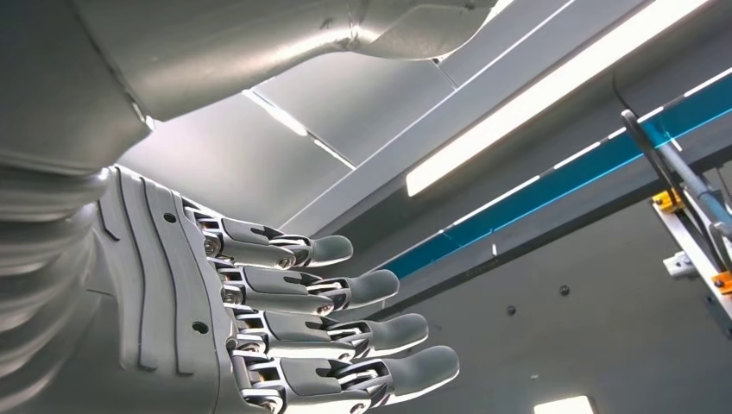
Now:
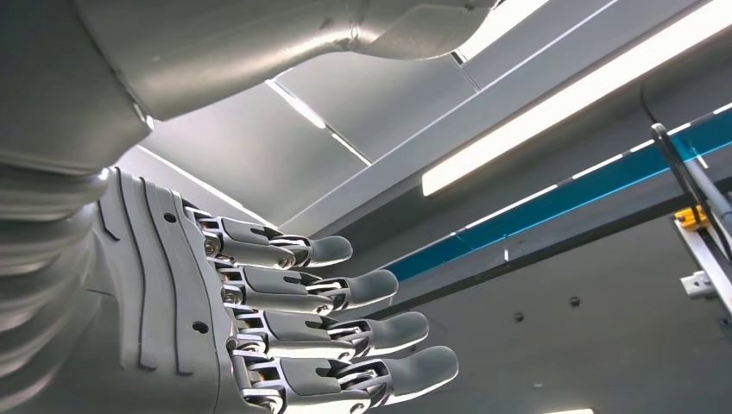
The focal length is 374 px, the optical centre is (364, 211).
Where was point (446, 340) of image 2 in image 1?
[443, 338]
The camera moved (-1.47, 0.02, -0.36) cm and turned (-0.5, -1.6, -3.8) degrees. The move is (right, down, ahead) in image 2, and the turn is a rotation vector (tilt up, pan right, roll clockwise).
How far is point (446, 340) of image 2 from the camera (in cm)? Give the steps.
Same point in image 1: (443, 338)
Lens distortion: small
Corrected for the turn = (443, 338) rotated by (0.5, 1.6, 3.8) degrees = (445, 340)
Disparity in x = 445 - 446 = -1 px, too small to triangulate
Estimated depth ~ 166.8 cm
